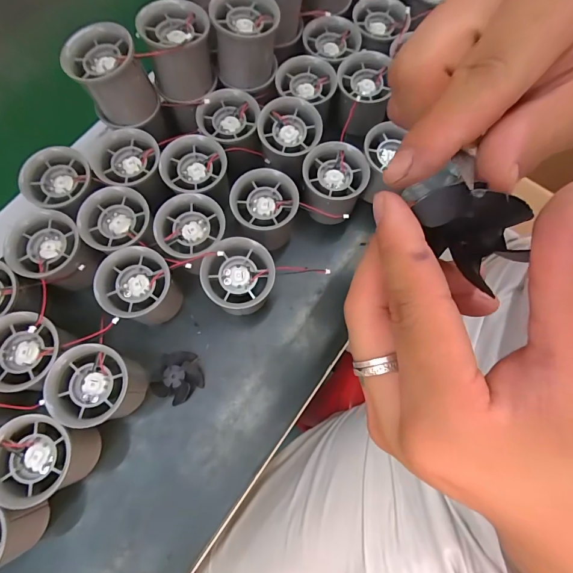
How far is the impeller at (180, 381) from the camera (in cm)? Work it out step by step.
Endpoints: (149, 383), (205, 383)
Real span ≈ 4.6 cm
Span in pixels = 205 − 149 = 56 px
Focal length ≈ 360 px
Depth = focal length × real span ÷ span in pixels = 360 × 4.6 ÷ 56 = 29.6 cm
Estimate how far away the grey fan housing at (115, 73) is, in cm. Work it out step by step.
Endpoints: (85, 26), (130, 126)
Real span ≈ 9.0 cm
Span in pixels = √((130 − 85)² + (126 − 26)²) = 110 px
Depth = focal length × real span ÷ span in pixels = 360 × 9.0 ÷ 110 = 29.5 cm
